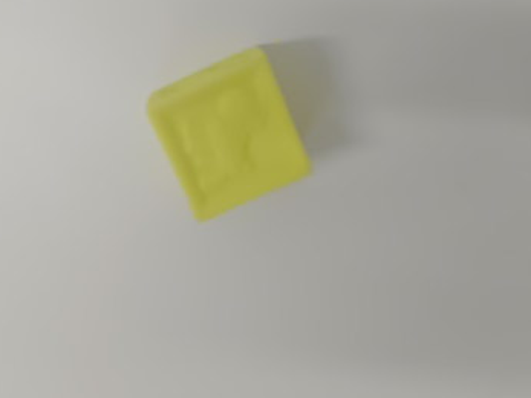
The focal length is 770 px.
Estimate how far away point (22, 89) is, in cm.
36.4
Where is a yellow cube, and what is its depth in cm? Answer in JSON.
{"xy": [222, 123], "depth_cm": 31.6}
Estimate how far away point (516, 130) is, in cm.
36.6
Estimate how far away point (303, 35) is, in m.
0.356
